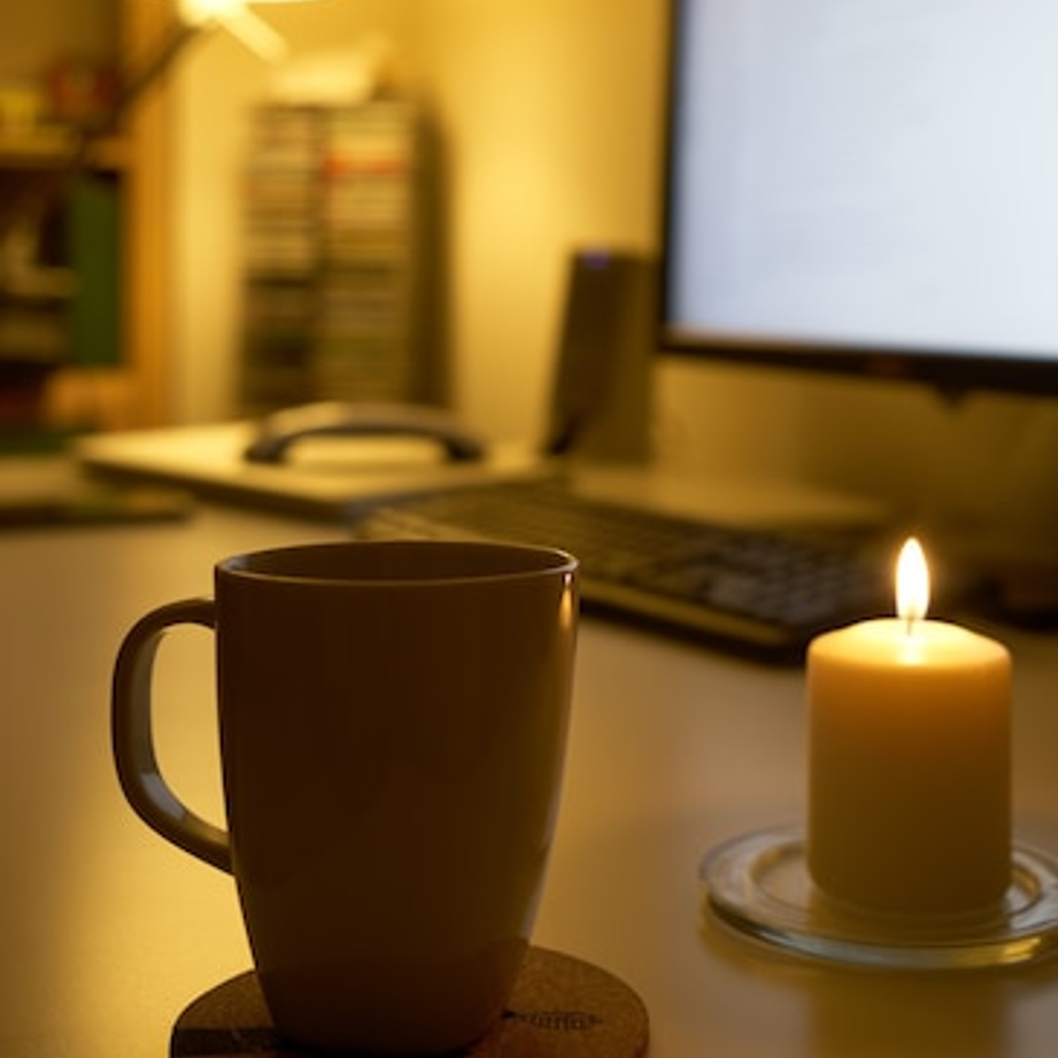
How far apart, point to point, are the lit candle near (908, 760) and the white ceramic mug near (375, 775), in millimeters? A rough figure will do.
169 mm

Let's figure out how wide the lit candle near (908, 760) is. In millimeters, please. A rough figure will do.
56 mm

is the white ceramic mug thinner than 210 mm across
Yes or no?
yes

The white ceramic mug — depth, in millimeters? A rough figure will do.
679 mm

I'm curious how long the lit candle near (908, 760) is. In millimeters, please. A rough figure will do.
101 mm

